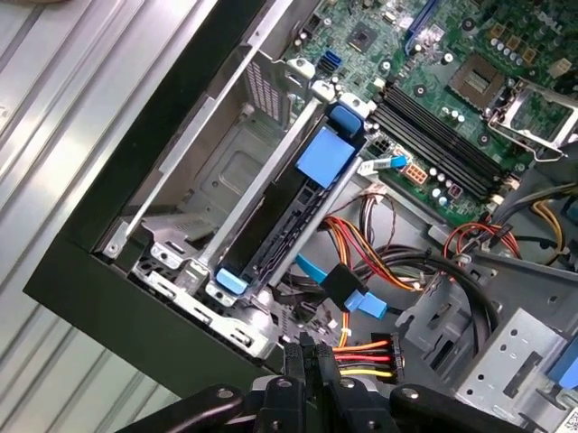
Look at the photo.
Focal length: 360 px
The vector from the disk near 270,225 to the spot at 181,285 has a length of 6 cm.
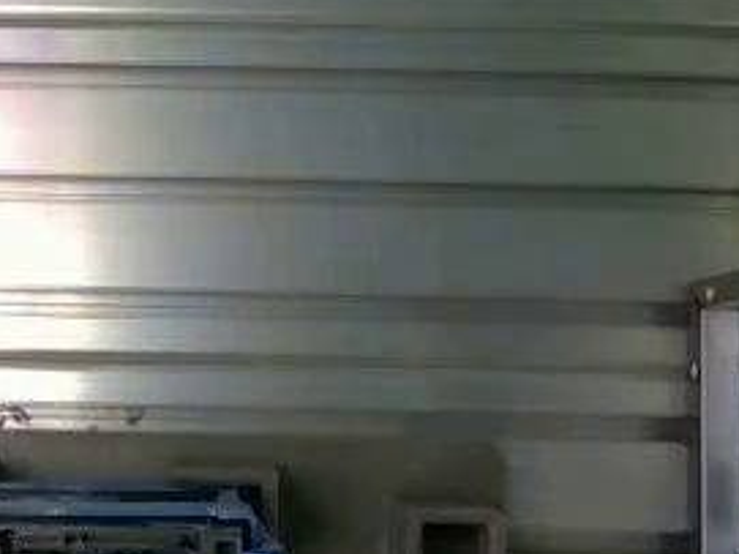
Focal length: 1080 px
The vector from the spot at 544,506 to the spot at 729,317 has a length of 9 cm.
